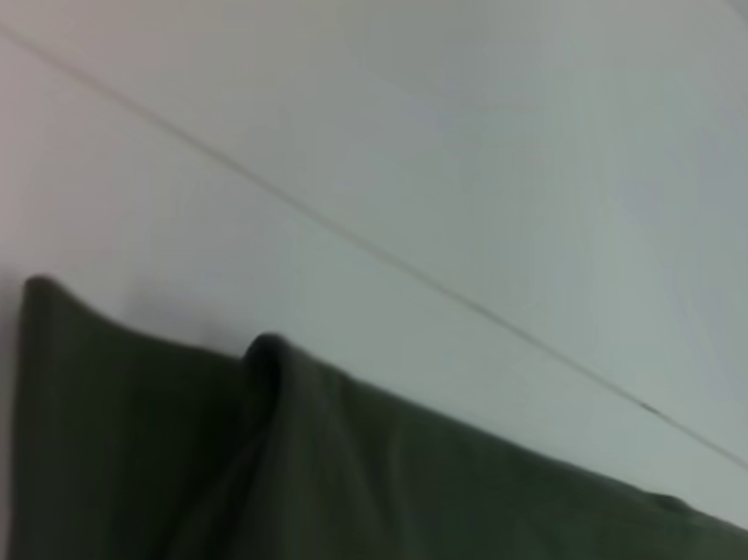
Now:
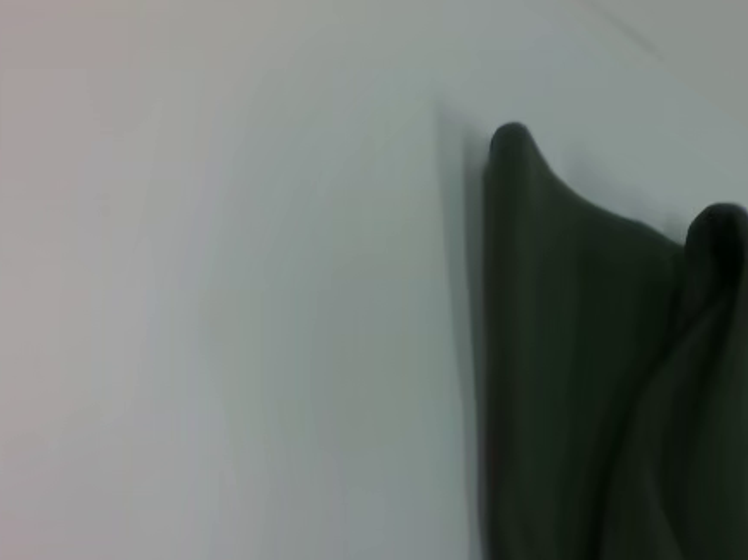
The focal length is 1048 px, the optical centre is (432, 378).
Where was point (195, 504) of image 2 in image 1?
out of view
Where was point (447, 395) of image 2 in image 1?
out of view
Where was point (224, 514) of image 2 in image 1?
out of view
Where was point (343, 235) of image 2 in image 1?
out of view
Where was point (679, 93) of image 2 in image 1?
[264, 213]
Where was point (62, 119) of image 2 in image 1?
out of view
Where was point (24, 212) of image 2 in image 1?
out of view
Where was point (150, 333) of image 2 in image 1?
out of view
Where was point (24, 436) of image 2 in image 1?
out of view
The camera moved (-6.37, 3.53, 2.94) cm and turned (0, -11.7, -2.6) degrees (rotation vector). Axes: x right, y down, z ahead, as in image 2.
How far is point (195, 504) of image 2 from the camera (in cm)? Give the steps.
Same point in image 1: out of view, so can't triangulate
Depth by eye ≈ 18.9 cm
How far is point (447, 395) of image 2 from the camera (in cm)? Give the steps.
Same point in image 1: out of view, so can't triangulate
Depth by eye ≈ 23.8 cm
